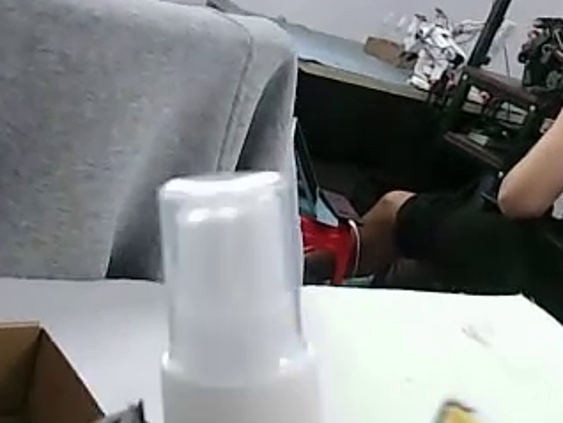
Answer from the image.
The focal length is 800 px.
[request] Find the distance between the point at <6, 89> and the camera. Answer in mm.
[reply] 469 millimetres
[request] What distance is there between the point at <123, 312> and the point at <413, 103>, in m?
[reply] 1.647 metres
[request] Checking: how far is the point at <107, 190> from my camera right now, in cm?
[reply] 53.7 centimetres
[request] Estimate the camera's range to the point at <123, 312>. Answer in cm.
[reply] 55.4 centimetres
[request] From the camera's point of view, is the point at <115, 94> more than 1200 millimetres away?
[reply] no
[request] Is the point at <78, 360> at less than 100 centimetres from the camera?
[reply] yes
